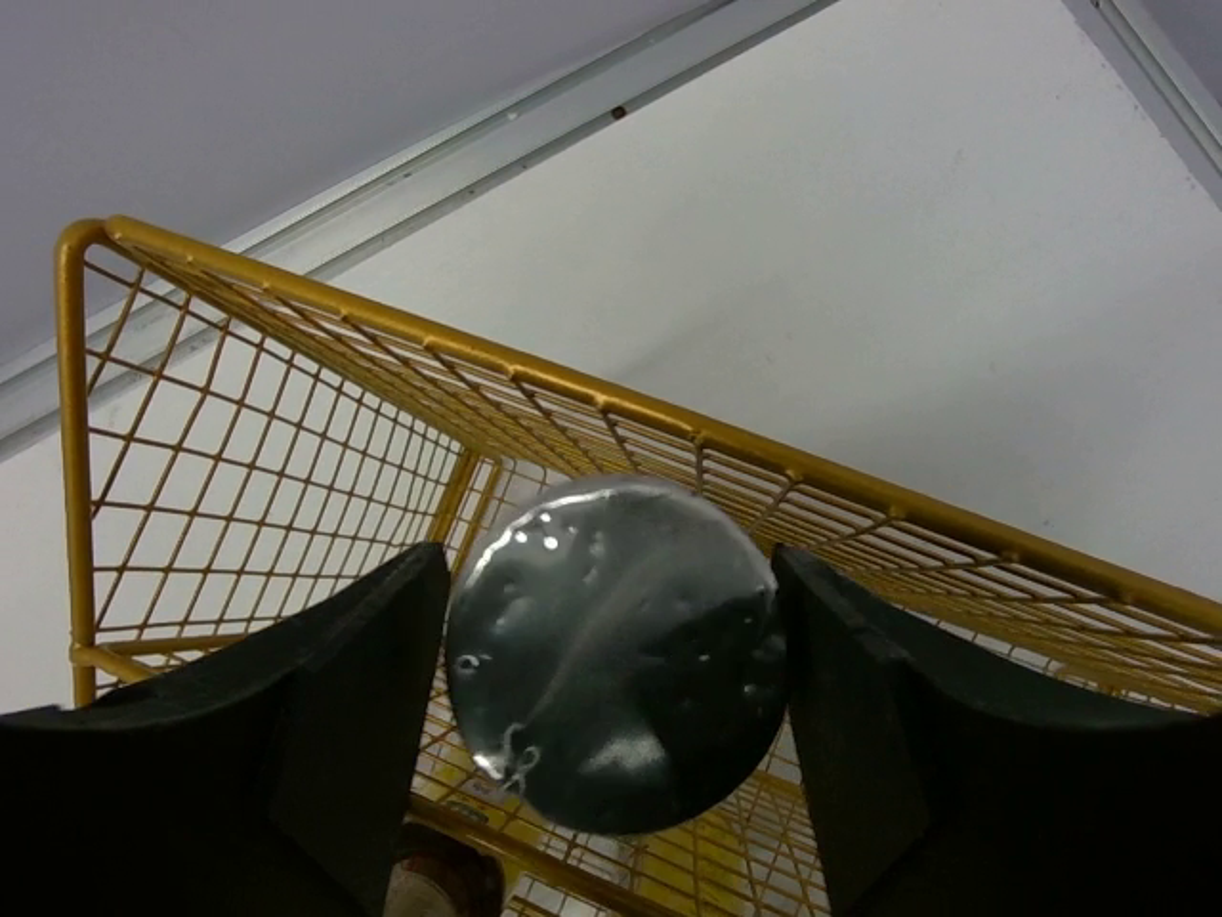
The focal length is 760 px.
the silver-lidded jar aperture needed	5 cm
